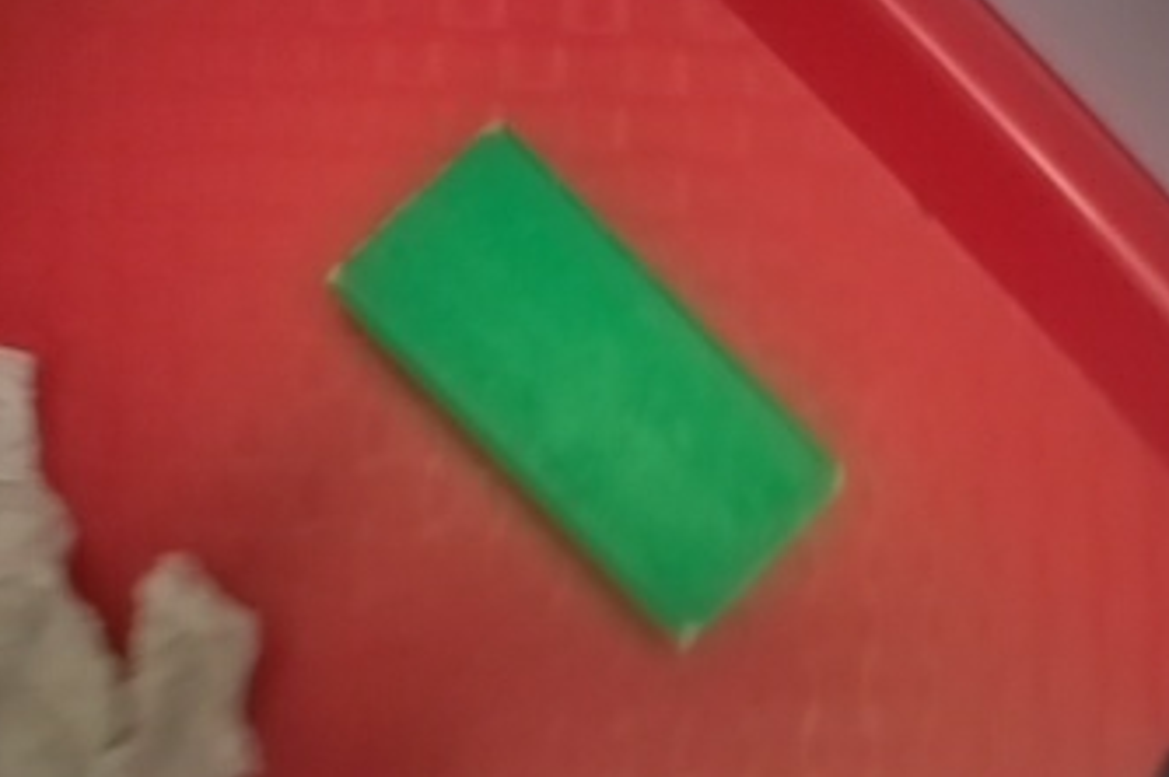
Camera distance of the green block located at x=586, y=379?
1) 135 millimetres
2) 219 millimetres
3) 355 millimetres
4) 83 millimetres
1
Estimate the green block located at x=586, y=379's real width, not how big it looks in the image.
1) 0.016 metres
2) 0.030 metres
2
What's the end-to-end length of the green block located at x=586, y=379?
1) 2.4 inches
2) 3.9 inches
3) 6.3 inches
1
